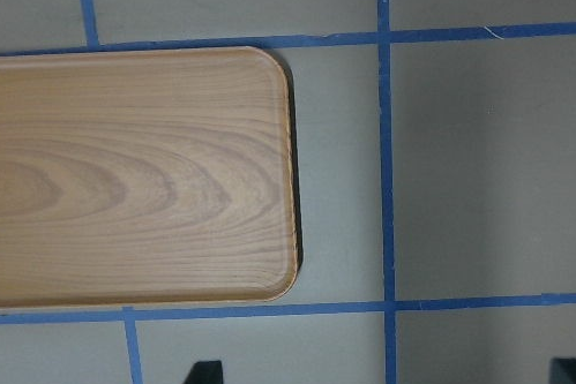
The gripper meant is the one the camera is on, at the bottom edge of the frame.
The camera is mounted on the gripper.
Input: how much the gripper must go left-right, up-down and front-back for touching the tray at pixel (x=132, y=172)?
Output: Move 19.8cm left, 2.9cm up and 31.3cm forward.
